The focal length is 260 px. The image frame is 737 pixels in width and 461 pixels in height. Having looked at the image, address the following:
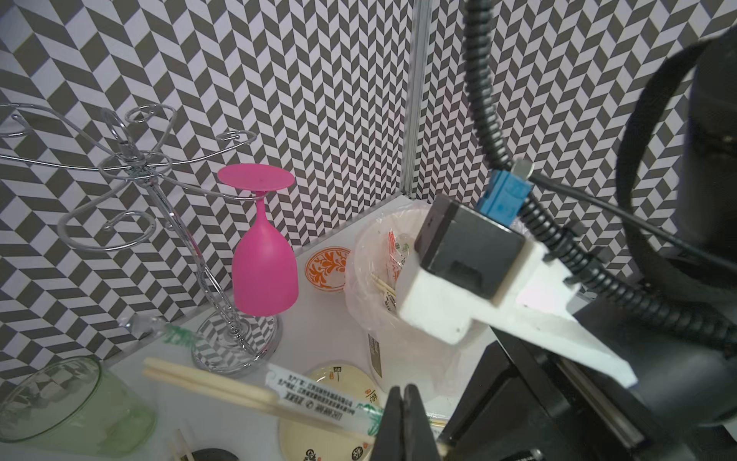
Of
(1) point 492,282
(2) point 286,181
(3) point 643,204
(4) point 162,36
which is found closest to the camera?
(1) point 492,282

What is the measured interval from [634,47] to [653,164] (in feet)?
0.59

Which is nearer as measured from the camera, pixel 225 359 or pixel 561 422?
pixel 561 422

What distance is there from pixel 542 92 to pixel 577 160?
14.4cm

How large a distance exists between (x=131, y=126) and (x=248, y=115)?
0.15m

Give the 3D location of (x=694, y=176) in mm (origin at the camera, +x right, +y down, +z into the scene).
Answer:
(92, -21, 78)

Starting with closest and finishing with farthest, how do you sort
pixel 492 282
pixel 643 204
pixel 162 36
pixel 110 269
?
pixel 492 282
pixel 162 36
pixel 110 269
pixel 643 204

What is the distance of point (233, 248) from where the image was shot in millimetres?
537

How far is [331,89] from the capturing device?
1.694 feet

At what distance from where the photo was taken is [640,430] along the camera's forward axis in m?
0.08

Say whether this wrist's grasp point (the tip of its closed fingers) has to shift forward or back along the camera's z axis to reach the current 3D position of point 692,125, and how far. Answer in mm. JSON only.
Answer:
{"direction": "back", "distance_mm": 24}

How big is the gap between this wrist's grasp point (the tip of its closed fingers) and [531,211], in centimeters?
8.2

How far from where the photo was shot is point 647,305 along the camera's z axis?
0.10 metres

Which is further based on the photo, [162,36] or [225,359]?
[225,359]

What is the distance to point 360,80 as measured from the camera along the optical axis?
0.55 m

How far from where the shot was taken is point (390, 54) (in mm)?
576

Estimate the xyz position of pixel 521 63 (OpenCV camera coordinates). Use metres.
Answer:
(0.253, -0.340, 0.504)

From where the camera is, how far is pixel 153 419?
15.08 inches

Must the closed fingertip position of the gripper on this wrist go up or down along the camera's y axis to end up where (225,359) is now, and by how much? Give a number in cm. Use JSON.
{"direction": "down", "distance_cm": 13.1}

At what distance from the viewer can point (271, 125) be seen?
46.7 centimetres

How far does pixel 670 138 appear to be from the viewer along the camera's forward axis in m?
0.42

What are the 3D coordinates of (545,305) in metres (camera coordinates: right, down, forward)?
(0.062, 0.021, 0.105)

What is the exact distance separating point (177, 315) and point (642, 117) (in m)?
0.69

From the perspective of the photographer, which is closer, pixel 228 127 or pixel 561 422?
pixel 561 422

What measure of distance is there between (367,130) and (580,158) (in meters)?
0.46

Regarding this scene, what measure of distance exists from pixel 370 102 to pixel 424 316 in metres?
0.61

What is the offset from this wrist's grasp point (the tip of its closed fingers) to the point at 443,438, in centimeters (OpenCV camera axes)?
(2.8, 4.8, 4.7)
